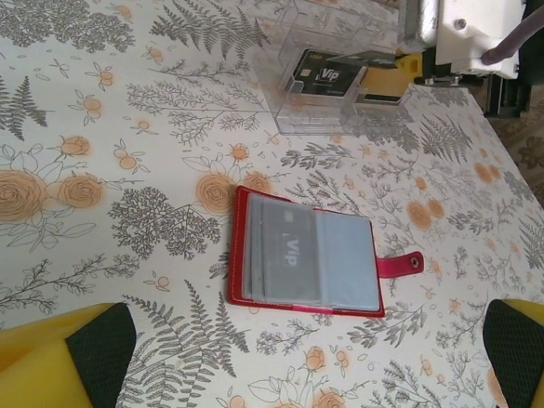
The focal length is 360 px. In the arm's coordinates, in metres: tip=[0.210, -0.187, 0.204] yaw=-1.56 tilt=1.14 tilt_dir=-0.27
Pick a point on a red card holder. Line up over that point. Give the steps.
Red card holder: pixel (407, 264)
Where the gripper would land: (154, 390)
Gap right in the image ≈ 0.218 m
Gap up in the image ≈ 0.120 m
Image right, in the arm's axes = (cos(yaw), sin(yaw)) = (cos(-1.56), sin(-1.56)) = (0.011, -1.000)
Image up, in the arm's axes = (-sin(yaw), cos(yaw)) = (1.000, 0.011)
Move = gap right * image right + gap up * image up = 0.218 * (0.011, -1.000) + 0.120 * (1.000, 0.011) = (0.122, -0.217) m
New position = tip + move = (0.210, -0.187) + (0.122, -0.217) = (0.332, -0.404) m
Length of the move = sqrt(0.122^2 + (-0.217)^2) = 0.249 m
Lined up already (within 0.02 m)? 0.249 >= 0.02, so no
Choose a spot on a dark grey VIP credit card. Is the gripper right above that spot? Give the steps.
Dark grey VIP credit card: pixel (290, 261)
Where the gripper would land: (154, 390)
Gap right in the image ≈ 0.091 m
Gap up in the image ≈ 0.102 m
Image right, in the arm's axes = (cos(yaw), sin(yaw)) = (cos(-1.56), sin(-1.56)) = (0.011, -1.000)
Image up, in the arm's axes = (-sin(yaw), cos(yaw)) = (1.000, 0.011)
Move = gap right * image right + gap up * image up = 0.091 * (0.011, -1.000) + 0.102 * (1.000, 0.011) = (0.103, -0.090) m
New position = tip + move = (0.210, -0.187) + (0.103, -0.090) = (0.313, -0.277) m
Length of the move = sqrt(0.103^2 + (-0.090)^2) = 0.137 m
Lined up (within 0.02 m)? 0.137 >= 0.02, so no
